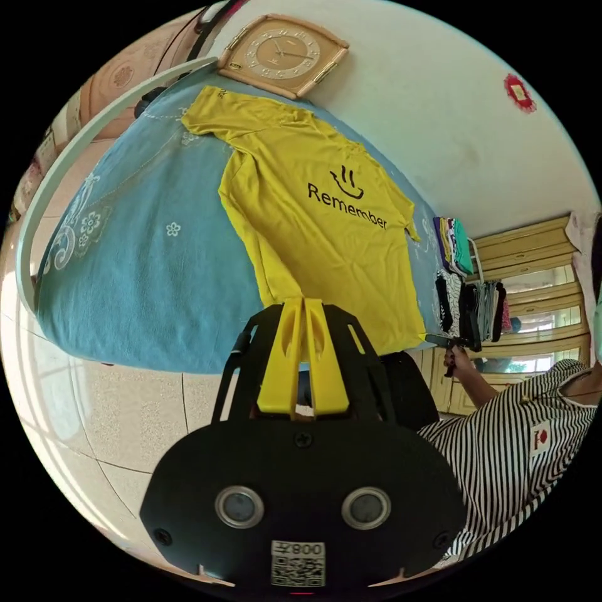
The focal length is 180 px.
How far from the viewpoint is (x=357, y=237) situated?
0.472 metres

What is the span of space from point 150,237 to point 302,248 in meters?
0.282

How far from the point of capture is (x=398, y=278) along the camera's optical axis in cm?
56.5

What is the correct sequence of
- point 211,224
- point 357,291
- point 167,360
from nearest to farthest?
point 167,360
point 211,224
point 357,291

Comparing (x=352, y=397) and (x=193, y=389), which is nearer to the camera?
(x=352, y=397)

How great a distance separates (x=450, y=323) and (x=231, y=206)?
1081 millimetres

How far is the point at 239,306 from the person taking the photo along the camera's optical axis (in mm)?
275

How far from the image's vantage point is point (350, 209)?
1.575 feet

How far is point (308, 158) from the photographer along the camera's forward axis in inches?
16.23

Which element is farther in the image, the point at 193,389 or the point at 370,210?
the point at 193,389

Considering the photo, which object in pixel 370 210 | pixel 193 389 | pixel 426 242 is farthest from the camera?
pixel 426 242

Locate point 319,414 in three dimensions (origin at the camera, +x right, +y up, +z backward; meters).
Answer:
(0.006, -0.042, -0.061)

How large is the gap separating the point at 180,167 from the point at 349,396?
43.4 cm

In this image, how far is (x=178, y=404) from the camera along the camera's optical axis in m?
0.648

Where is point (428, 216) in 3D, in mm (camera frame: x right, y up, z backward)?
(922, 652, -1001)

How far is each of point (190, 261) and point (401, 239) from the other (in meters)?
0.727

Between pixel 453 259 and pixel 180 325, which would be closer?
pixel 180 325

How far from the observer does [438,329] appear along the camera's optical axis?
77.5 centimetres

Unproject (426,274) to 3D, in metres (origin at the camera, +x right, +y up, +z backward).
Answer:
(0.626, 0.156, -0.762)

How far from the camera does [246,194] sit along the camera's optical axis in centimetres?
29.5

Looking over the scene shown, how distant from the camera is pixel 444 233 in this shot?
3.285ft

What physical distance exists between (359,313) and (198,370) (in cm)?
36.2

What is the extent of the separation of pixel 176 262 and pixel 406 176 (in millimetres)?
1396
